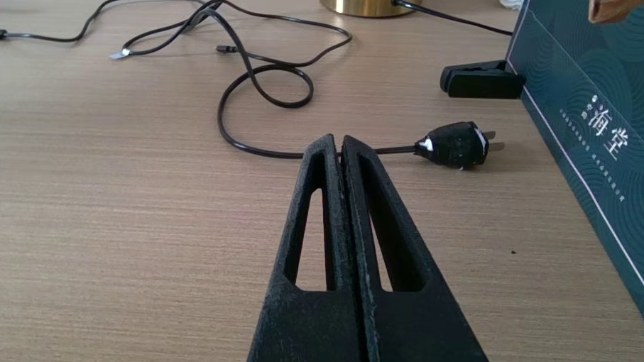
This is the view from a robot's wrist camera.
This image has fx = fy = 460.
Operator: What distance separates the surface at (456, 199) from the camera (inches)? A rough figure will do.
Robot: 11 inches
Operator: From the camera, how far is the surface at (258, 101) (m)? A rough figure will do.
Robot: 0.36 meters
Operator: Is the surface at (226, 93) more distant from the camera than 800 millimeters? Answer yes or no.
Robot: no
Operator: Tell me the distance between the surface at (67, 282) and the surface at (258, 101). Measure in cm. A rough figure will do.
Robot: 19 centimeters
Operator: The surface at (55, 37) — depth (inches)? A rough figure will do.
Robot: 17 inches
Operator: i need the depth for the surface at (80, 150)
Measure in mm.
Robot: 306 millimeters
